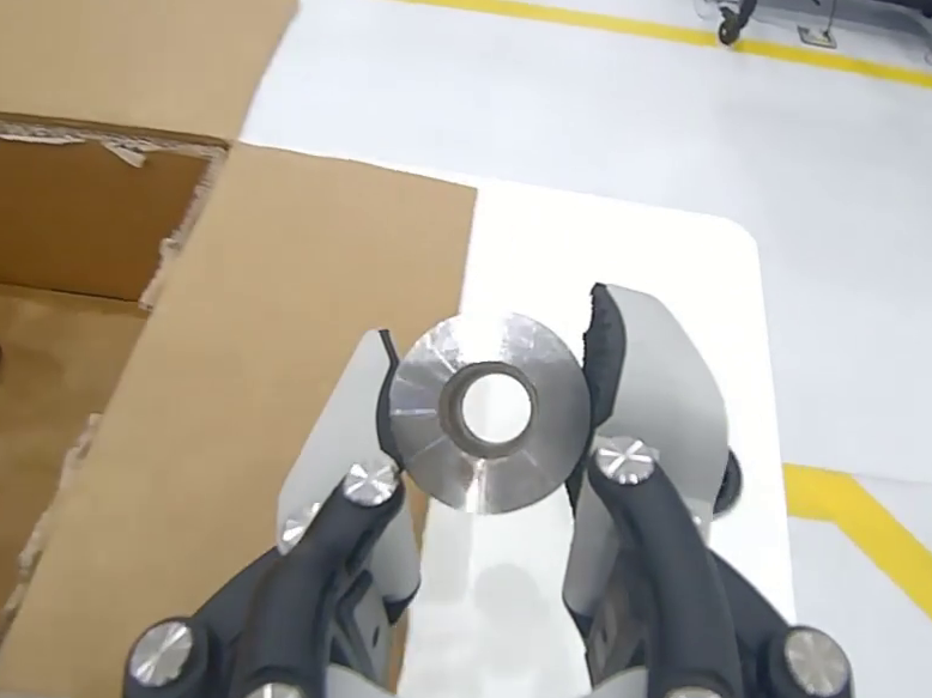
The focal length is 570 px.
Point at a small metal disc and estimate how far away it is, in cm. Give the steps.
Location: (468, 471)
Opposite edges: (487, 316), (492, 513)
Size in pixels = sqrt((492 - 487)^2 + (513 - 316)^2) = 197 px
Actual size: about 3.7 cm
Depth = focal length * actual size / size in pixels = 570 * 3.7 / 197 = 10.7 cm
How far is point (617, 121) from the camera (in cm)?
151.6
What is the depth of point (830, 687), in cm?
6.5
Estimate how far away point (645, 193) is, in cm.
137.4
